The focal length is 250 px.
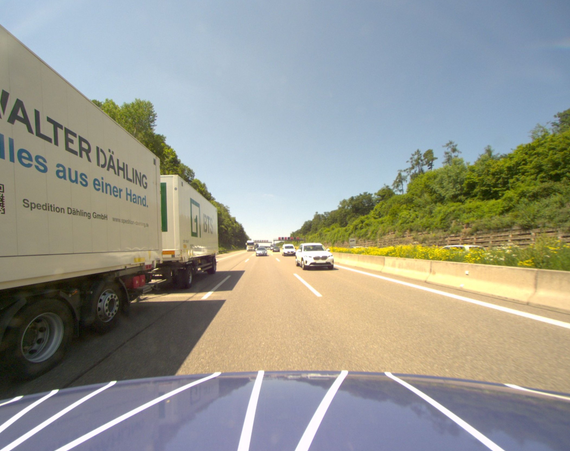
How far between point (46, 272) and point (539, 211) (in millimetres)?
40374

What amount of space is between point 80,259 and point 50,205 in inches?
34.9

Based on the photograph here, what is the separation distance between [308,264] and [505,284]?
10.1m

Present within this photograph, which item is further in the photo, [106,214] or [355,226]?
[355,226]

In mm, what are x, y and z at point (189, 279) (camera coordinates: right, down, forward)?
(-3796, 2130, 9151)

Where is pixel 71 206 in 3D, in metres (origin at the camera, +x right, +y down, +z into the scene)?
(-3.14, -0.28, 3.35)

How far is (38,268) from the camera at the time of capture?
270 centimetres

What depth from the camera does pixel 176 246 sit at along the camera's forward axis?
7.91 meters

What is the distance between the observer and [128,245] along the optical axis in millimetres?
4763

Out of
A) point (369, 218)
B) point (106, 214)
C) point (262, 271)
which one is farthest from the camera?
point (369, 218)

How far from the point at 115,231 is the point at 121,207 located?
522 millimetres

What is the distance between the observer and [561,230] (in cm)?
2715

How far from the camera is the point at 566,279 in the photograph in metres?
5.57

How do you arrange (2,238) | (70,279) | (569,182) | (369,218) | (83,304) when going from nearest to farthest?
(2,238) → (70,279) → (83,304) → (569,182) → (369,218)

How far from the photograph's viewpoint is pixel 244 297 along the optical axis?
7.89 m

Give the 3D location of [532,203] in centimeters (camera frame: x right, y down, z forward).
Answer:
(2787, -223, 3143)

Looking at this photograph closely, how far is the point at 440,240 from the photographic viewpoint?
43595mm

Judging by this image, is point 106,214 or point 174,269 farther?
point 174,269

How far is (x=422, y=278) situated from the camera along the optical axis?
32.5 ft

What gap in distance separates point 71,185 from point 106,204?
81cm

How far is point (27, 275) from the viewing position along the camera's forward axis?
2.58 meters

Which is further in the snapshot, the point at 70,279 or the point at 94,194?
the point at 94,194

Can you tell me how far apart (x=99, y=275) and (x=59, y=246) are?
3.12 feet
